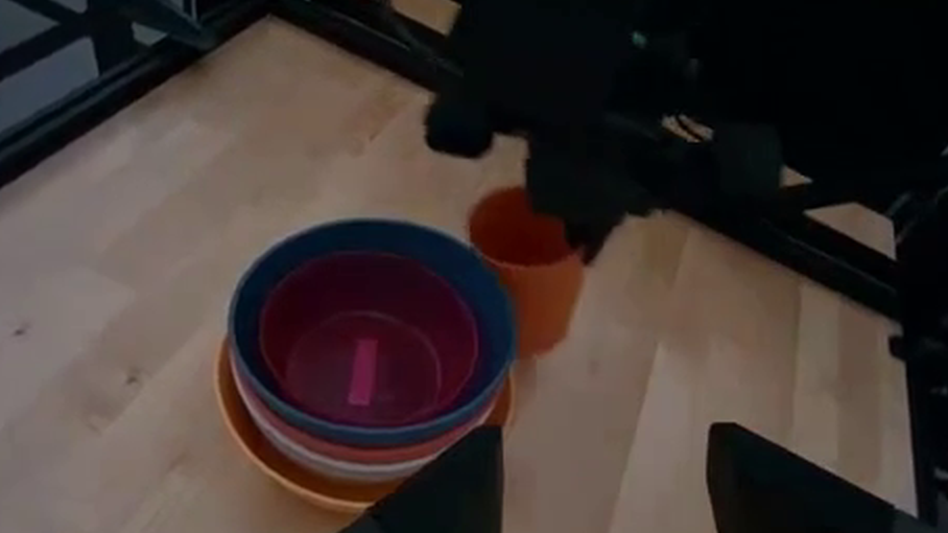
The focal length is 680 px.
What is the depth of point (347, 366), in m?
0.404
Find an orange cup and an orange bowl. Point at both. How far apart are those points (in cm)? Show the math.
Orange cup: at (516, 237), depth ≈ 44.9 cm
Orange bowl: at (343, 498), depth ≈ 34.3 cm
Gap in the image plane ≈ 17.1 cm
Depth gap = 44.9 - 34.3 = 10.6 cm
Total distance = √(gap in the image plane² + depth gap²) = √(17.1² + 10.6²) = 20.1 cm
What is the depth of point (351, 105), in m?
0.621
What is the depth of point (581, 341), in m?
0.539
